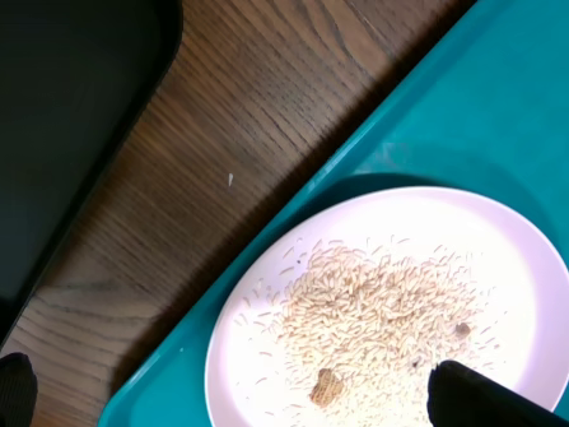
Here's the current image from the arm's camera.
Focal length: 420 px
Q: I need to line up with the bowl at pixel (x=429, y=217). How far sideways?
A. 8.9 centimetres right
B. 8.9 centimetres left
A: A
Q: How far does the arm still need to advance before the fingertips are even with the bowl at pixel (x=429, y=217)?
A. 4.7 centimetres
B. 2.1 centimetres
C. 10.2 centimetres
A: C
